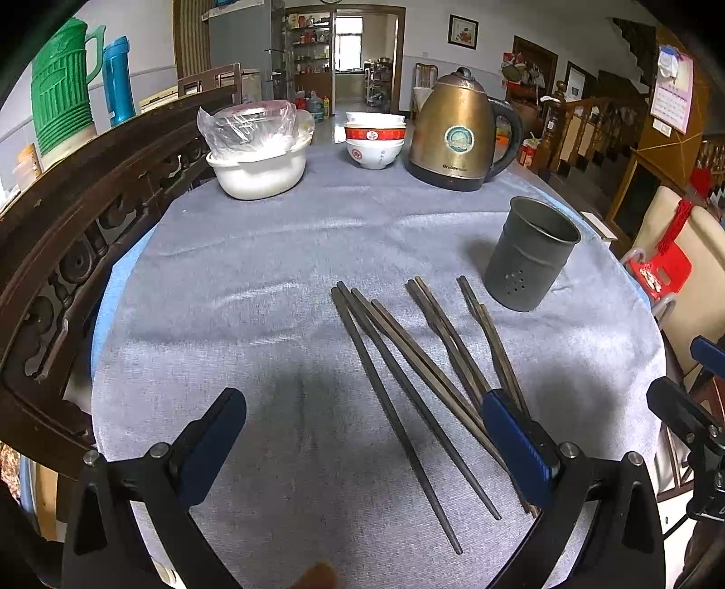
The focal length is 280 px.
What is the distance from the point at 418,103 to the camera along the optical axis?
1.393ft

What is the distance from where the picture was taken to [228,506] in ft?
0.49

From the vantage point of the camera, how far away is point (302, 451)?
0.19 meters

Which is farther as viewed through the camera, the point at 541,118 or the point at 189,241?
the point at 541,118

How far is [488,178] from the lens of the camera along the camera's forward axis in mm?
525

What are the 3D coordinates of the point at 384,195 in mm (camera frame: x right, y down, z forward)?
(38, -190, 432)

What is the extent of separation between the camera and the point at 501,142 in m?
3.14

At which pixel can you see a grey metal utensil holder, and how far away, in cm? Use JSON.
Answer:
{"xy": [530, 254], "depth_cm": 23.2}

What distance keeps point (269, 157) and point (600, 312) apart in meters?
0.55

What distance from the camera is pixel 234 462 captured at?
0.17 metres

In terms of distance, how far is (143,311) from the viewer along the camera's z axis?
259 millimetres

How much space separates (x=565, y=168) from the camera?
216.9cm

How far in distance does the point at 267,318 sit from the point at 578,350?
0.34 metres

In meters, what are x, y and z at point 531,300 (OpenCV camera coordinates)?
(0.189, -0.012, 0.268)

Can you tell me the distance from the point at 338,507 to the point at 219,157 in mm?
521

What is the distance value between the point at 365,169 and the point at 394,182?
0.09m

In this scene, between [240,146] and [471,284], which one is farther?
[240,146]
